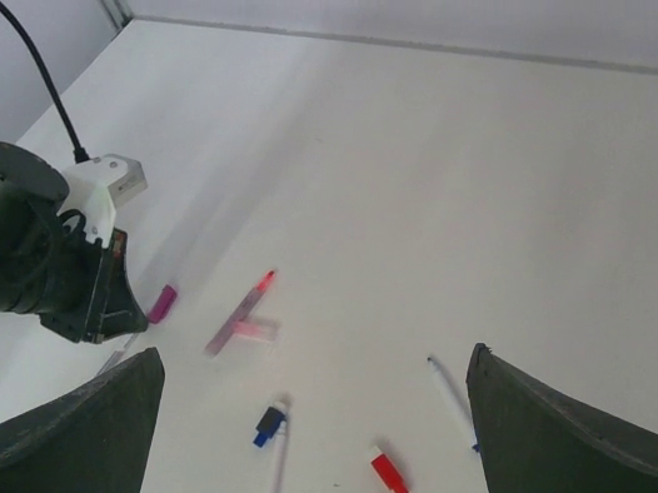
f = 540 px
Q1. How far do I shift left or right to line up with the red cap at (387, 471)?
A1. 5.2 centimeters right

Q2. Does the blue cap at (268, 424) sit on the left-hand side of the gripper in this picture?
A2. Yes

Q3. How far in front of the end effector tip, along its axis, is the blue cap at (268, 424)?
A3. Approx. 11.9 centimeters

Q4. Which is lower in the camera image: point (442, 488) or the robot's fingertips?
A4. Point (442, 488)

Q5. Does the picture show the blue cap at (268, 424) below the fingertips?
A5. Yes

